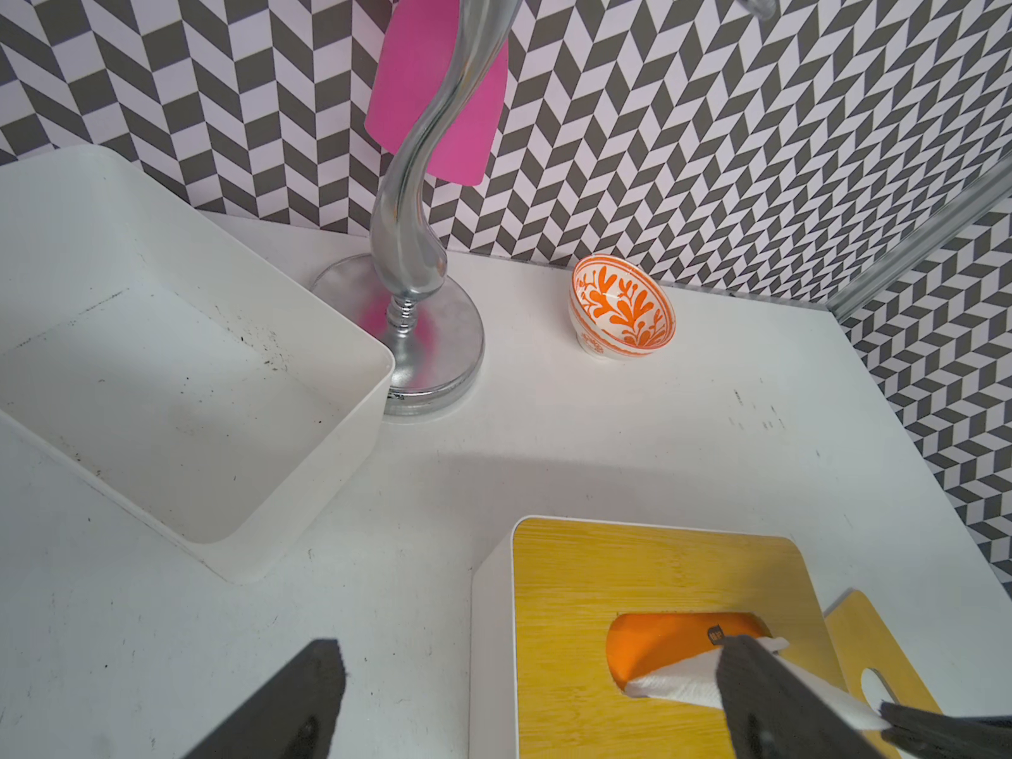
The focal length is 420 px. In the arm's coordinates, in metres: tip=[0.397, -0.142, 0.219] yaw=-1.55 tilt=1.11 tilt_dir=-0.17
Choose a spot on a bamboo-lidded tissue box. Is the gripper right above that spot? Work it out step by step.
Bamboo-lidded tissue box: at (570, 573)
Where the gripper would land: (393, 695)
Gap right in the picture ≈ 0.075 m
Gap up in the picture ≈ 0.049 m
Picture right, in the arm's axes = (cos(yaw), sin(yaw)) = (cos(-1.55), sin(-1.55)) = (0.021, -1.000)
Picture up, in the arm's axes = (-sin(yaw), cos(yaw)) = (1.000, 0.021)
Move = gap right × picture right + gap up × picture up = 0.075 × (0.021, -1.000) + 0.049 × (1.000, 0.021) = (0.051, -0.074) m
New position = tip + move = (0.397, -0.142) + (0.051, -0.074) = (0.448, -0.216) m
Distance to move = √(0.051² + (-0.074)²) = 0.090 m
Lined up (within 0.02 m)? 0.090 ≥ 0.02, so no
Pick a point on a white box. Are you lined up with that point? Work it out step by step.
White box: at (102, 317)
Where the gripper would land: (393, 695)
Gap right in the picture ≈ -0.234 m
Gap up in the picture ≈ 0.208 m
Picture right, in the arm's axes = (cos(yaw), sin(yaw)) = (cos(-1.55), sin(-1.55)) = (0.021, -1.000)
Picture up, in the arm's axes = (-sin(yaw), cos(yaw)) = (1.000, 0.021)
Move = gap right × picture right + gap up × picture up = -0.234 × (0.021, -1.000) + 0.208 × (1.000, 0.021) = (0.203, 0.238) m
New position = tip + move = (0.397, -0.142) + (0.203, 0.238) = (0.600, 0.096) m
Distance to move = √(0.203² + 0.238²) = 0.313 m
Lined up (within 0.02 m)? 0.313 ≥ 0.02, so no
